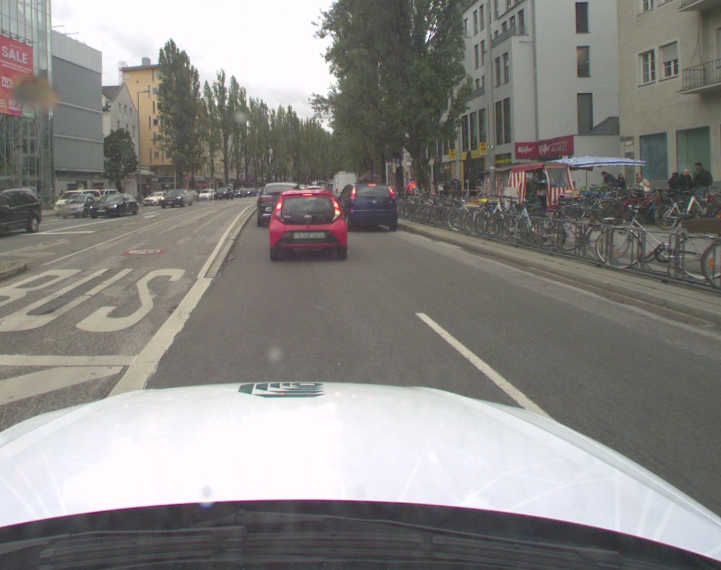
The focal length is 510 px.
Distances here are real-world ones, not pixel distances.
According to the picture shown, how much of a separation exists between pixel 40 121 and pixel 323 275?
47.5m

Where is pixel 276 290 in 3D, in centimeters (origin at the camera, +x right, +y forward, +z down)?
(-130, 772, 7)

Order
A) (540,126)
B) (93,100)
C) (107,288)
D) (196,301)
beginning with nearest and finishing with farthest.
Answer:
(196,301), (107,288), (540,126), (93,100)

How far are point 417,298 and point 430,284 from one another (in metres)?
1.08

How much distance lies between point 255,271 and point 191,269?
48.1 inches

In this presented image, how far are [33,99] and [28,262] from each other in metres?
42.9

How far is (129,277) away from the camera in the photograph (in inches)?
325

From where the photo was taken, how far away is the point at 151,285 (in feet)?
25.3

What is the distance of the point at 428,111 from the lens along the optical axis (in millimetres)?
32508

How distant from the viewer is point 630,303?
732 centimetres

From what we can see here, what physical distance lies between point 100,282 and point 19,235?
42.1 feet

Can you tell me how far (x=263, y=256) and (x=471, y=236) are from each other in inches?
234

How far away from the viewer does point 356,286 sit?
26.1 ft

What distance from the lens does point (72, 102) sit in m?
55.6

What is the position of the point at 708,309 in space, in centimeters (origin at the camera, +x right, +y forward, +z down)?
(373, 655, 18)

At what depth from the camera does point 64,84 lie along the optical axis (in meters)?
53.7

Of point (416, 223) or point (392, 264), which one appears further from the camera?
point (416, 223)

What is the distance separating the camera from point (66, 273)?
28.1ft

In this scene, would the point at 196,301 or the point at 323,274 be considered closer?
the point at 196,301

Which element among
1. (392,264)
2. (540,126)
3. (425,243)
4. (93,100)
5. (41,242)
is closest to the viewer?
(392,264)

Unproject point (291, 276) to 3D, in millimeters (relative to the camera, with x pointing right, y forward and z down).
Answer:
(-1214, 8783, -141)

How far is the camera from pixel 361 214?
16335 mm

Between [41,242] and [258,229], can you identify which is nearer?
[41,242]
